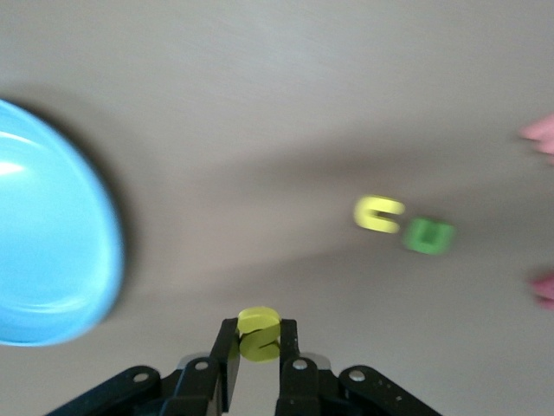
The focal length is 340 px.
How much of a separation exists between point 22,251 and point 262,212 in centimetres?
19.7

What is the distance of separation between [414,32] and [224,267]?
0.203 metres

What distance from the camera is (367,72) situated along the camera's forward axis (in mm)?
208

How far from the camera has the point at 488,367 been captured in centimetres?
26.6

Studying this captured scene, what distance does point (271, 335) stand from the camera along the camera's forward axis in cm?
14.8

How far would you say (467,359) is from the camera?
0.871 ft

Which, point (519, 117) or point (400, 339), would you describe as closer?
point (519, 117)

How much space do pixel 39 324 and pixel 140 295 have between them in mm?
86

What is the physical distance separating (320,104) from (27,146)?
0.687 feet

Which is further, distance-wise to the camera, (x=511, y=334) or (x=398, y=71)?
(x=511, y=334)

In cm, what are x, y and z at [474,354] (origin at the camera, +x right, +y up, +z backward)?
(15.5, -11.3, -26.4)

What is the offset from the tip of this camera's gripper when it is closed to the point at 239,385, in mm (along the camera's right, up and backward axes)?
(-25, -91, -131)

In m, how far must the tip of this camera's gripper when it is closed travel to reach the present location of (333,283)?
0.105

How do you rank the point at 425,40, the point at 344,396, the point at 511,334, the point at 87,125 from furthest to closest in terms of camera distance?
the point at 511,334, the point at 87,125, the point at 425,40, the point at 344,396

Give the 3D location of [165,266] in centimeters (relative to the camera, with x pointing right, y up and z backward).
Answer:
(-9.0, -4.3, -26.4)

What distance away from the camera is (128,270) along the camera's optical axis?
0.268m

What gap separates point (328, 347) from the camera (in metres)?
0.274

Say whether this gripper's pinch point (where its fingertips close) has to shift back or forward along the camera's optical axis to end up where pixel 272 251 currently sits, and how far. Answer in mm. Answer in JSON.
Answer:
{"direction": "forward", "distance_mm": 88}

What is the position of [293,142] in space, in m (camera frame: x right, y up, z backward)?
(0.009, 0.046, -0.225)

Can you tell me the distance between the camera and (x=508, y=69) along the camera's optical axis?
20.0 cm

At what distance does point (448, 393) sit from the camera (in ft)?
0.909

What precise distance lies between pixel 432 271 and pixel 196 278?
179 mm

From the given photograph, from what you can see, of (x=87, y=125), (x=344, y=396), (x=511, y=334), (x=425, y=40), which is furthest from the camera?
(x=511, y=334)

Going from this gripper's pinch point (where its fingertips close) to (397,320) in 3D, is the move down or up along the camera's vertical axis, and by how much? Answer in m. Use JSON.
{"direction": "down", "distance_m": 0.022}

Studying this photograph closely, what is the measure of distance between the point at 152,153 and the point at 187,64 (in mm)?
65

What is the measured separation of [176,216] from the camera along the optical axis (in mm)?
250

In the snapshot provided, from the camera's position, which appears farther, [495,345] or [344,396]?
[495,345]
